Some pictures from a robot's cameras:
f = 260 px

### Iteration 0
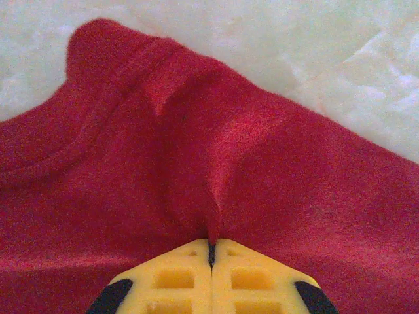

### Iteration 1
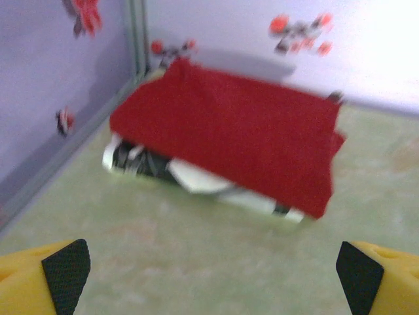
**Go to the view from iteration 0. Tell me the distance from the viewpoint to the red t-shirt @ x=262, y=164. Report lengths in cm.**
10.1

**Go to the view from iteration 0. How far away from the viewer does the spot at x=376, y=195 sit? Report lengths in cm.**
10.8

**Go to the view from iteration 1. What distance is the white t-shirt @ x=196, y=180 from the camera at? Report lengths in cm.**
27.6

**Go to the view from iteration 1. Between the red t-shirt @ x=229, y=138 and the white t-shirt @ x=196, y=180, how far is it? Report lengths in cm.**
6.3

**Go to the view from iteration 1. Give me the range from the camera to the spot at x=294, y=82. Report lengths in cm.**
50.8

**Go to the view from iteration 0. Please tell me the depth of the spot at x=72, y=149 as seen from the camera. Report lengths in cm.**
9.5

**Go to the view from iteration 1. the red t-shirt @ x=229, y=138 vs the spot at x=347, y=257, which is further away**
red t-shirt @ x=229, y=138

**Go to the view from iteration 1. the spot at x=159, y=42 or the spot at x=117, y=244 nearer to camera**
spot at x=117, y=244

